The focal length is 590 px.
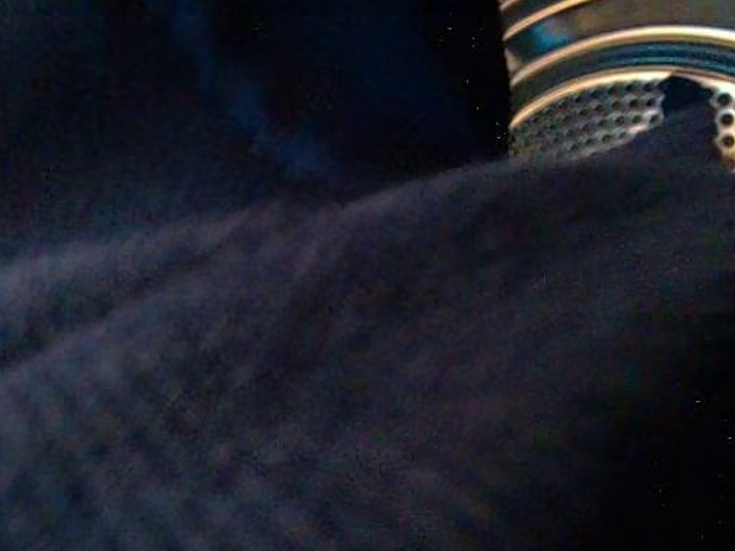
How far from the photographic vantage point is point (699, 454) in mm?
63

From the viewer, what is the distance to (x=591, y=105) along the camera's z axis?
1.566 ft

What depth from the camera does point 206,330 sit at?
64 millimetres

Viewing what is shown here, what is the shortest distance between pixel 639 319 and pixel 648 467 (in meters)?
0.015

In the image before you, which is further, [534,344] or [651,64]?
[651,64]

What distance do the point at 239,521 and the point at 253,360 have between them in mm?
16

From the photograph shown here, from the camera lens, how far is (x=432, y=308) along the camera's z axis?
6.6 centimetres

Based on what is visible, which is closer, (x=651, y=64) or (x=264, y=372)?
(x=264, y=372)

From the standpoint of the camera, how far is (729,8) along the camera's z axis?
0.411 meters

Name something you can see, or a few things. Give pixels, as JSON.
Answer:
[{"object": "navy cloth", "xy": [315, 360]}]

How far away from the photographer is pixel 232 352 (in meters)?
0.063

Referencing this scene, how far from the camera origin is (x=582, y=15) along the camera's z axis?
0.457 m

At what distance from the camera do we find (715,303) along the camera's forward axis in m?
0.068

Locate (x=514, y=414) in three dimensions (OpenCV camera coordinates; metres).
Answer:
(0.015, 0.014, 0.060)

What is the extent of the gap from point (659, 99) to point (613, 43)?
56 mm

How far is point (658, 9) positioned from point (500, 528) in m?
0.479

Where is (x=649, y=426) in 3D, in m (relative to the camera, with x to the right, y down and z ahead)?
(0.029, 0.015, 0.062)
